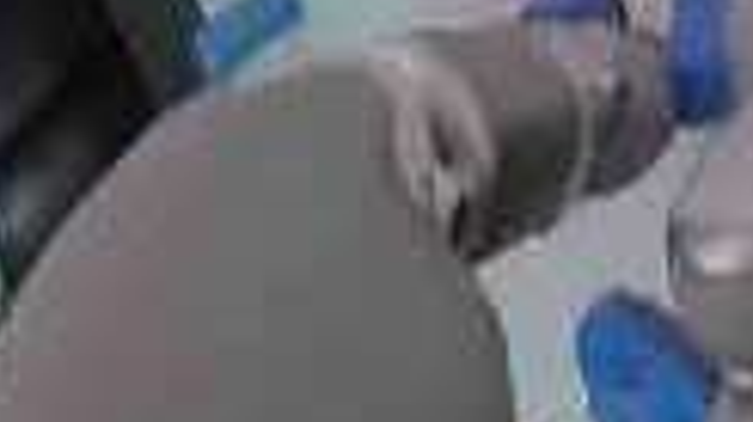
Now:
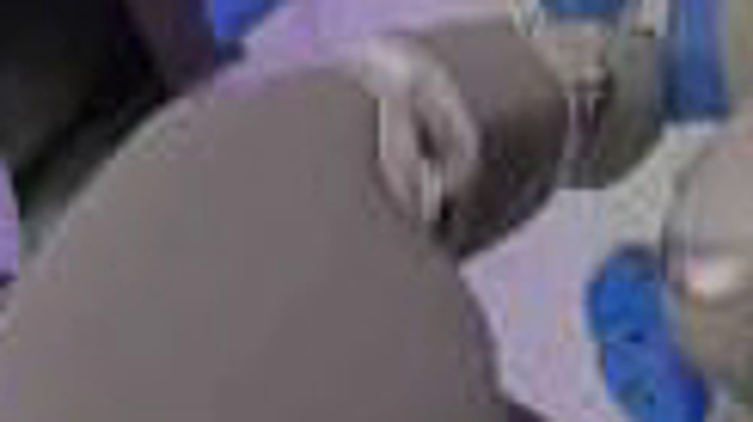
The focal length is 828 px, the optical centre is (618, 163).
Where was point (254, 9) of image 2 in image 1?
[242, 44]
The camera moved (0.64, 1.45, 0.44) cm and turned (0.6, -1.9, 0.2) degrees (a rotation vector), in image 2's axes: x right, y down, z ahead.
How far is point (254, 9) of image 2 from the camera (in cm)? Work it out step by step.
In image 1: (242, 44)
Lens distortion: too large to triangulate
Estimated depth ≈ 25.6 cm
